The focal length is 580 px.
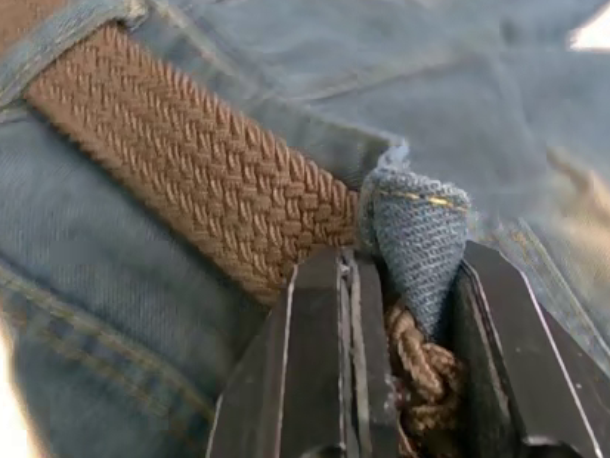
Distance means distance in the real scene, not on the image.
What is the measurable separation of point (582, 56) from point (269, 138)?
243 millimetres

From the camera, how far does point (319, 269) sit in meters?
0.074

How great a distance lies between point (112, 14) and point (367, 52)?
141 mm

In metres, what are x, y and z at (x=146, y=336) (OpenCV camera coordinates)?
(-0.029, 0.020, 0.112)

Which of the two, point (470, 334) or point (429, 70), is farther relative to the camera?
point (429, 70)

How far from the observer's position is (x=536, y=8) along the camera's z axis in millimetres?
319

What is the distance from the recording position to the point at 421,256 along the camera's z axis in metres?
0.077

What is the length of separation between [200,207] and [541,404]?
7.3cm

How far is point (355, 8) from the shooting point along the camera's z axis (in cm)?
28.9

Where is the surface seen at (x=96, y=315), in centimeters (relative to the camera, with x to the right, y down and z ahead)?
(-4.0, 1.7, 11.6)

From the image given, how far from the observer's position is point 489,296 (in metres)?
0.070

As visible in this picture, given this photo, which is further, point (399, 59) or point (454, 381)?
point (399, 59)

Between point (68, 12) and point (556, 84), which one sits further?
point (556, 84)

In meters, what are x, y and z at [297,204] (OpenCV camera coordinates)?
(-0.001, -0.004, 0.104)

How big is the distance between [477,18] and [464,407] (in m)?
0.277

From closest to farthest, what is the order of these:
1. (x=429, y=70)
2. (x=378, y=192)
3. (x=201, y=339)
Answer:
(x=378, y=192) < (x=201, y=339) < (x=429, y=70)

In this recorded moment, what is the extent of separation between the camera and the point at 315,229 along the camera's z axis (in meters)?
0.100

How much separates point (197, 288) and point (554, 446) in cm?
7.3

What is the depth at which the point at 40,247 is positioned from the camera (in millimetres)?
123

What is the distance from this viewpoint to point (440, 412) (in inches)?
2.73

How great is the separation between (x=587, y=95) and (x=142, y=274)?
23.9cm

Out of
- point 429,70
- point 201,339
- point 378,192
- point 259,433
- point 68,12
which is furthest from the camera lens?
point 429,70

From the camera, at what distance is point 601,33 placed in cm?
32.2
